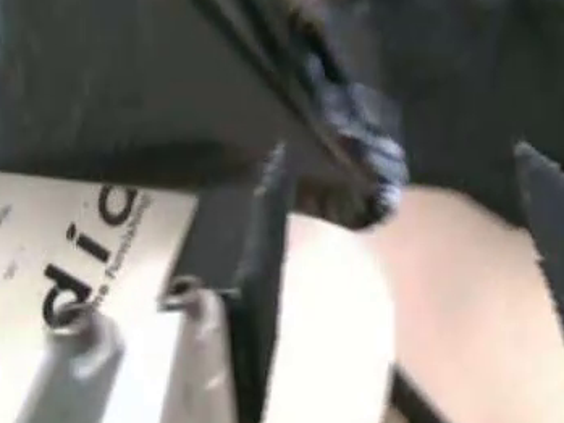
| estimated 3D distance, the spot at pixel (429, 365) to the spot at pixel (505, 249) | 0.194 m |
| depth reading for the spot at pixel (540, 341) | 0.452 m |
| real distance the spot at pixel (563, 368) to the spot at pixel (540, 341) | 0.025 m |
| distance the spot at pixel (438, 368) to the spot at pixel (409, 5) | 0.368 m |
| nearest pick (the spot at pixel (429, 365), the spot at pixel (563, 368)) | The spot at pixel (563, 368) |
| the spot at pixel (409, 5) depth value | 0.333 m |
